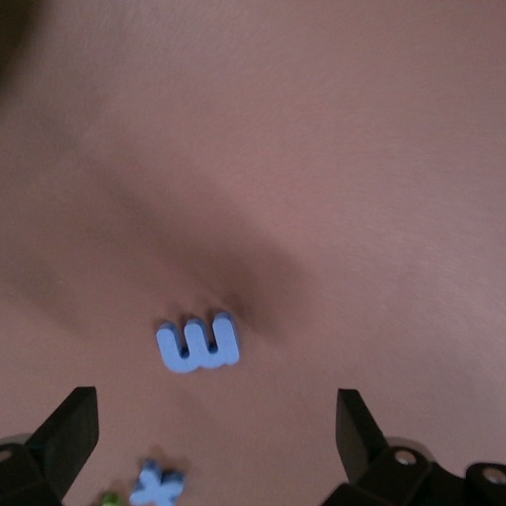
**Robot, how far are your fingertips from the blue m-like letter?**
34 mm

